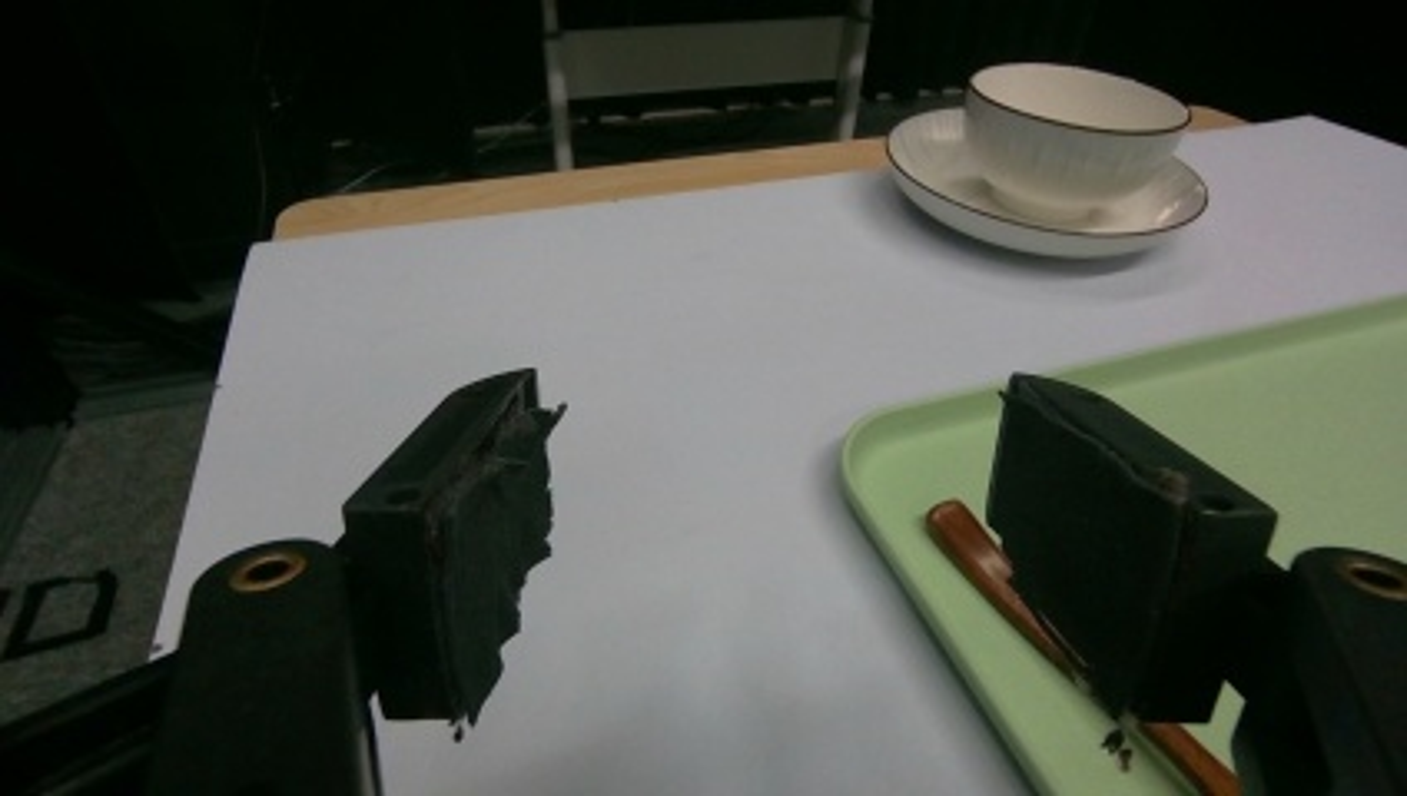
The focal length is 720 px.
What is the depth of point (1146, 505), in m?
0.073
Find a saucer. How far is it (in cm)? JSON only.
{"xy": [1126, 227], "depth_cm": 39.3}
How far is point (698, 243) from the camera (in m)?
0.397
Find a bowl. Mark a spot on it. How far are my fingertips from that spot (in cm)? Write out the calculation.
Where the fingertips would meet: at (769, 439), depth ≈ 11.2 cm
Bowl: at (1073, 134), depth ≈ 35.3 cm
Forward = object depth - fingertip depth = 35.3 - 11.2 = 24.1 cm
Right of the fingertips ≈ 17.4 cm
Down from the fingertips ≈ -13.7 cm
Distance = √(forward² + right² + down²) = √(24.1² + 17.4² + (-13.7)²) = 32.7 cm
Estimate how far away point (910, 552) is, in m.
0.236
